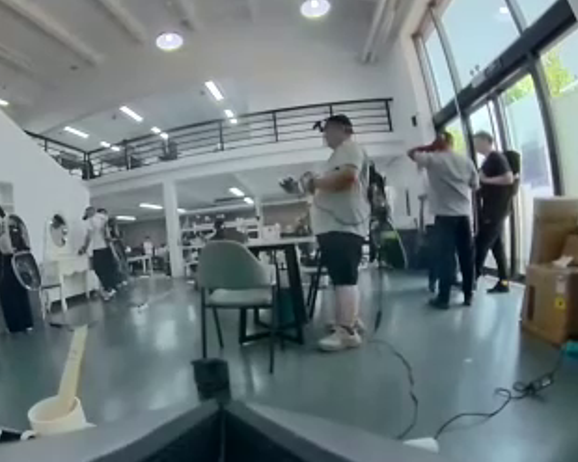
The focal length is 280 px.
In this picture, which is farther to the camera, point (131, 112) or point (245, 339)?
point (131, 112)

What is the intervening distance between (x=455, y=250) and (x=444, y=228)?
0.268 meters

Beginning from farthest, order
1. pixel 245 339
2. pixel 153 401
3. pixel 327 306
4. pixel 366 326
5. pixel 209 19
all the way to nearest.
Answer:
1. pixel 209 19
2. pixel 327 306
3. pixel 366 326
4. pixel 245 339
5. pixel 153 401

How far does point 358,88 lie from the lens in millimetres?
6539

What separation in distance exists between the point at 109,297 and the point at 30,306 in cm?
172.0

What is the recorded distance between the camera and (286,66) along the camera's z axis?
21.409ft

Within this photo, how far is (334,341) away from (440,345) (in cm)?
74.6

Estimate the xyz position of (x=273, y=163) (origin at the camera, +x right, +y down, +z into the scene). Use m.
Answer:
(-0.324, -1.501, 6.236)

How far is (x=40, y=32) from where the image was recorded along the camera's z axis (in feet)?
14.102

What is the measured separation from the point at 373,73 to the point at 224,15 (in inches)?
147.86

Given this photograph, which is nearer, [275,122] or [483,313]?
[483,313]

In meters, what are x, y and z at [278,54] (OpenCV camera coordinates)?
(-0.112, -4.286, 6.476)

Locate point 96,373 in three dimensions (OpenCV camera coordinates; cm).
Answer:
(-125.2, 93.8, 143.8)

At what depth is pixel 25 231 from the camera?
2199 millimetres

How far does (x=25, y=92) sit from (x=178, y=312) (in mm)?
8139

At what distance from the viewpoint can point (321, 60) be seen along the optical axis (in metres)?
6.493

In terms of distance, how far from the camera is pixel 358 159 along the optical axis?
6.473ft

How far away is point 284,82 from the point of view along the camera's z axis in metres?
6.571

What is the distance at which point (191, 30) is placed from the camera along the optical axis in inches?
244.73

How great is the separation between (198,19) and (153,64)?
1.626 m

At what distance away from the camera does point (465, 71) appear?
13.007ft

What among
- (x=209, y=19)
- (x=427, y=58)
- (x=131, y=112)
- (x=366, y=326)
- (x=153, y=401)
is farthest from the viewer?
(x=131, y=112)

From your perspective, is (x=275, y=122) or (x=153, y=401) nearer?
(x=153, y=401)
